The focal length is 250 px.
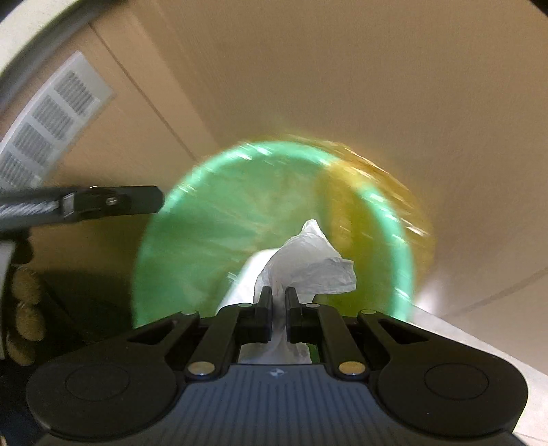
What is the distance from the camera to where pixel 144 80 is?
0.770 feet

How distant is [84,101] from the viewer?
0.620 ft

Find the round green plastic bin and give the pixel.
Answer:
(192,240)

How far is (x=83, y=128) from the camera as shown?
20.4 centimetres

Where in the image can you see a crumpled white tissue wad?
(310,260)

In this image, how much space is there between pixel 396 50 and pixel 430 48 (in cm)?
2.2

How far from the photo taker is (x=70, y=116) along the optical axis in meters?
0.18

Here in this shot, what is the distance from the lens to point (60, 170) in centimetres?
20.3

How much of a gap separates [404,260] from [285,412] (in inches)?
7.48

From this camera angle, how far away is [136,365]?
4.8 cm

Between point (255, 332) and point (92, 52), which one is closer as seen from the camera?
point (255, 332)

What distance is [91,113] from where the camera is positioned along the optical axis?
20.4 centimetres

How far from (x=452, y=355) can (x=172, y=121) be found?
353 mm

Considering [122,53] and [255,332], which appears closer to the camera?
[255,332]

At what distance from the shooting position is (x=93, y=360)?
0.05 m

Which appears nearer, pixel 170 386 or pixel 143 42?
pixel 170 386

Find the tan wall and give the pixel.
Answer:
(343, 68)

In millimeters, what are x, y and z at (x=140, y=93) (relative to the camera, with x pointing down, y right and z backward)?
(-162, -161, -241)

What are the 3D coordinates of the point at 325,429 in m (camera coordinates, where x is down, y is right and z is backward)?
(0.035, 0.009, -0.035)

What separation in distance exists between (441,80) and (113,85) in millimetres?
306
